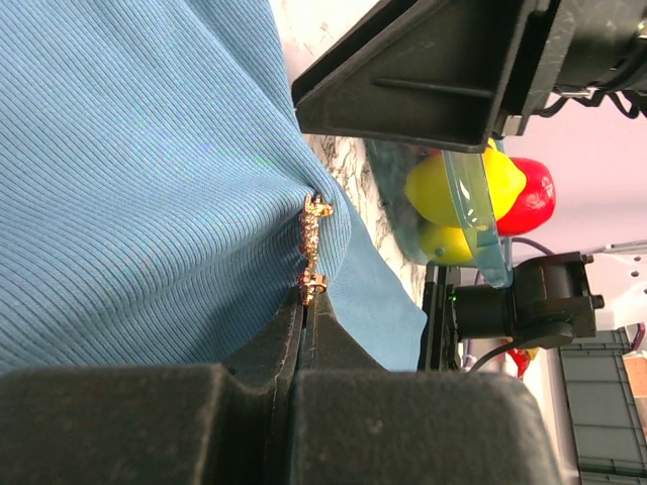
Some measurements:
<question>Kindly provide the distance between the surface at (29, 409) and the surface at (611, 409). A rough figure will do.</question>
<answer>2535 millimeters</answer>
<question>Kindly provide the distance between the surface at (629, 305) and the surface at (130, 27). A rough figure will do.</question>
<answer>433 millimeters</answer>
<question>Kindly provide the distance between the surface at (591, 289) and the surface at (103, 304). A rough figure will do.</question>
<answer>417 millimeters</answer>
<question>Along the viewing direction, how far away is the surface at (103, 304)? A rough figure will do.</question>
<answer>88 millimeters</answer>
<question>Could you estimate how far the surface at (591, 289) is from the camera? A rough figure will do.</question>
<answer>373 millimeters</answer>
